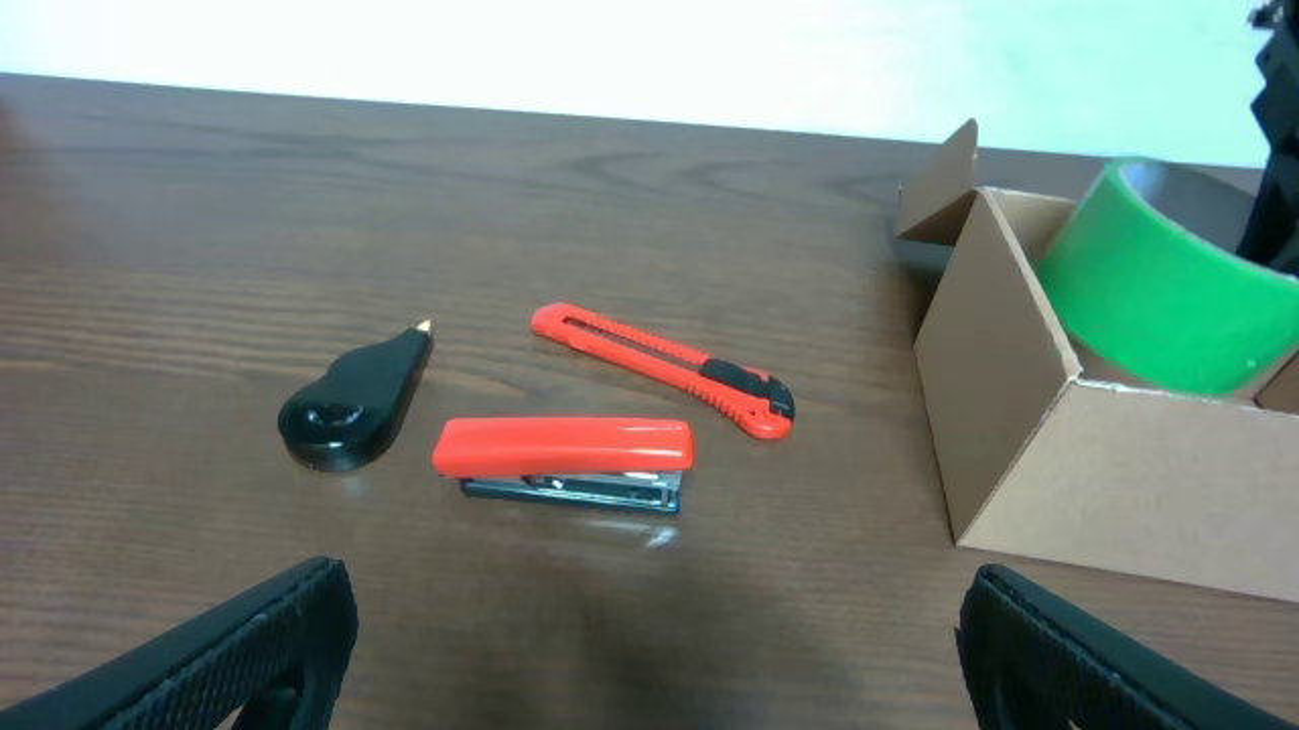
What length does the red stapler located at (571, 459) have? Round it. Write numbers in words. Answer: Ten centimetres
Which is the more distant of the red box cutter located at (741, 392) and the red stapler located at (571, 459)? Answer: The red box cutter
